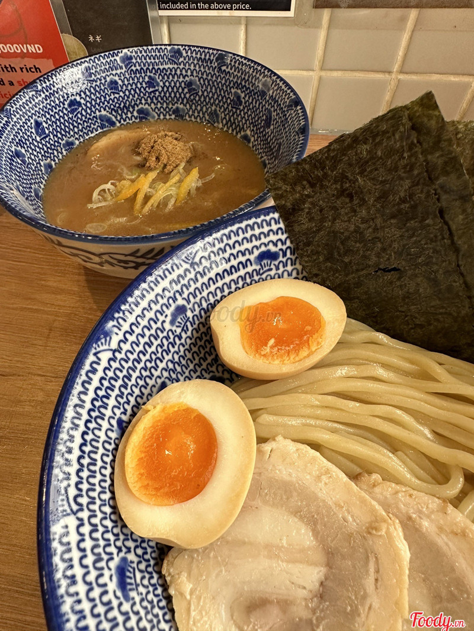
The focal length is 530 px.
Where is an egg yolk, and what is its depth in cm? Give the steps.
Pixel: (170, 454)
Edges: (149, 504), (192, 408)
Apparent size = √((192 − 149)² + (504 − 408)²) = 105 px
Real size ≈ 3.4 cm
Distance from the camera = focal length × real size ÷ apparent size = 530 × 3.4 ÷ 105 = 17.2 cm
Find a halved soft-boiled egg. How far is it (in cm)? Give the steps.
Pixel: (185, 464)
Edges: (157, 541), (215, 382)
Apparent size = √((215 − 157)² + (541 − 382)²) = 169 px
Real size ≈ 5.4 cm
Distance from the camera = focal length × real size ÷ apparent size = 530 × 5.4 ÷ 169 = 16.9 cm
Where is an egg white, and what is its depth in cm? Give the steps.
Pixel: (220, 483)
Edges: (166, 543), (232, 390)
Apparent size = √((232 − 166)² + (543 − 390)²) = 167 px
Real size ≈ 5.2 cm
Distance from the camera = focal length × real size ÷ apparent size = 530 × 5.2 ÷ 167 = 16.5 cm
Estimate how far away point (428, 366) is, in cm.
21.3
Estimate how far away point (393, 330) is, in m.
0.227
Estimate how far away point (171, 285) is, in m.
0.194
